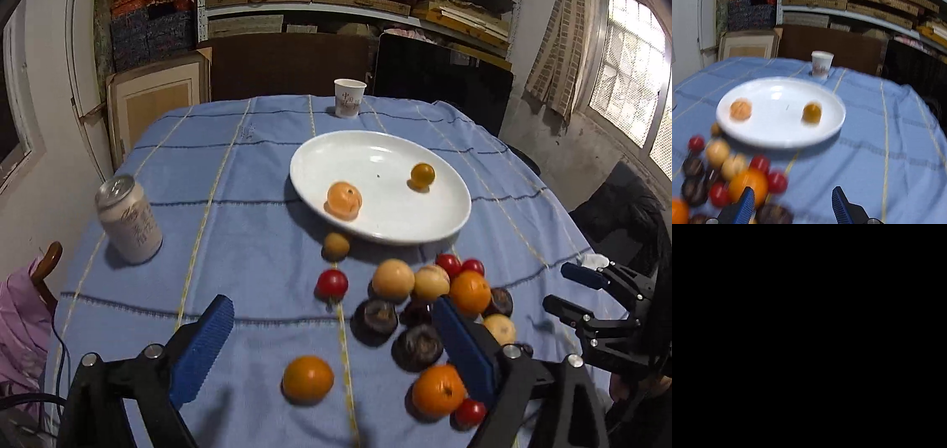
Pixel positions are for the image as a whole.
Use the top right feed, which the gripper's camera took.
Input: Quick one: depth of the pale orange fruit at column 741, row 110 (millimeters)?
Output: 300
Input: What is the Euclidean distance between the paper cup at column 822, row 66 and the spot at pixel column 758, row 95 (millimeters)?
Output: 249
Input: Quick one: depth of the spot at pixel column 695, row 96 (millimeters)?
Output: 410
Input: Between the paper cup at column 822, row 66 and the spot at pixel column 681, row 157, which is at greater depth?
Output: paper cup at column 822, row 66
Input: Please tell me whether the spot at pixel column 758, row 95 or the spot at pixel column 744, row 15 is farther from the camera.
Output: spot at pixel column 744, row 15
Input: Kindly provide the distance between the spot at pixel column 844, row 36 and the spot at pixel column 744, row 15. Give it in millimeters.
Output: 991
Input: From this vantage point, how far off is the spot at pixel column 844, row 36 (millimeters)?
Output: 1246
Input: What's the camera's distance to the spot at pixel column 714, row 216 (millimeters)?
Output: 154
